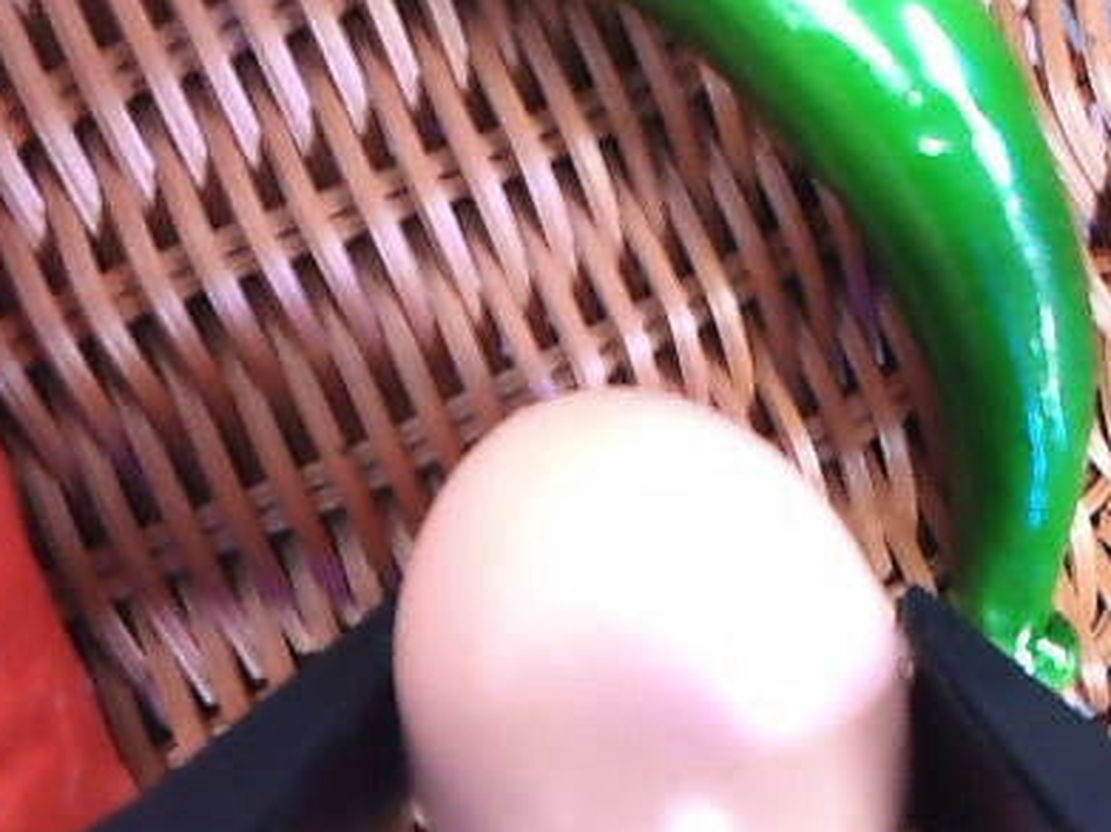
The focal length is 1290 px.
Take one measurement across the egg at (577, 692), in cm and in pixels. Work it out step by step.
Physical size ≈ 4.0 cm
Edge pixels: (399, 692), (904, 692)
Size in the image = 904 - 399 = 505 px
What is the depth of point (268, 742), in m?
0.093
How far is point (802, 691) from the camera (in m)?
0.093
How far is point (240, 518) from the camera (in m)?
0.130
